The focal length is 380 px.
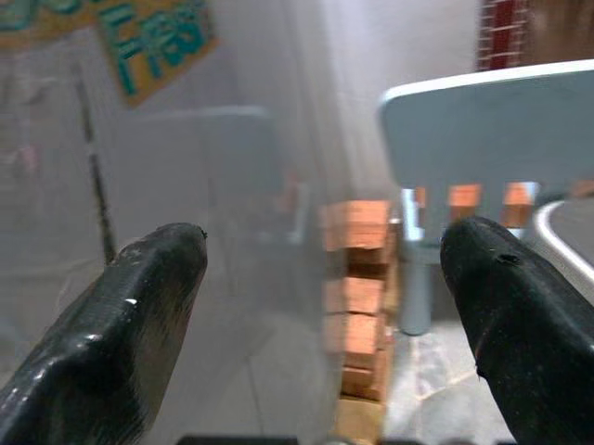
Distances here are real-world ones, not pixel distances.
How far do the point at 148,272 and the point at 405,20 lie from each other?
907 millimetres

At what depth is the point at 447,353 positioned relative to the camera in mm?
876

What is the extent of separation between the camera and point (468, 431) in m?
0.755

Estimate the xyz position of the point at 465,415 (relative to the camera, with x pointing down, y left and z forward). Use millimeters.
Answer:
(406, -347, 776)

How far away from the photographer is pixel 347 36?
85.0 cm

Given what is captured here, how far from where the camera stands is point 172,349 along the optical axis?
8.0 centimetres

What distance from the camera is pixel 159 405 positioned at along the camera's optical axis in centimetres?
7.6

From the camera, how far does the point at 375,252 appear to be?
0.914m

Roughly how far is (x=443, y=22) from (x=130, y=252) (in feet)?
3.012

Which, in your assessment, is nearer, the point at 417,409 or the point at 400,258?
the point at 417,409

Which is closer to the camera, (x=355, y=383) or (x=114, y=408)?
(x=114, y=408)

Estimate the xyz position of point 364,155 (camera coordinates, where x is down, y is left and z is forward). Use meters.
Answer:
(-0.175, -0.176, 1.009)

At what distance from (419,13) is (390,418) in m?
0.874

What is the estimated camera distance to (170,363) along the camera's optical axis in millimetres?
80

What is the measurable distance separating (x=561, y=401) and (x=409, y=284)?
2.728 ft

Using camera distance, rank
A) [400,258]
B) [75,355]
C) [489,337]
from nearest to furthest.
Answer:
[75,355] < [489,337] < [400,258]

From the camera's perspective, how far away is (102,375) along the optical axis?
0.187 feet

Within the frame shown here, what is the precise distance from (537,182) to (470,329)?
25.18 inches

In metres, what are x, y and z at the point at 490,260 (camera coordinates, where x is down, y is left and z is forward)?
(0.008, -0.039, 0.075)

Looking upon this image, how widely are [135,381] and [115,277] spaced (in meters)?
0.018

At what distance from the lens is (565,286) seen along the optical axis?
65mm

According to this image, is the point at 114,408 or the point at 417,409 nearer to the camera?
the point at 114,408

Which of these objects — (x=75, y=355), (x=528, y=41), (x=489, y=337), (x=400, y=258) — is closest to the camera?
(x=75, y=355)
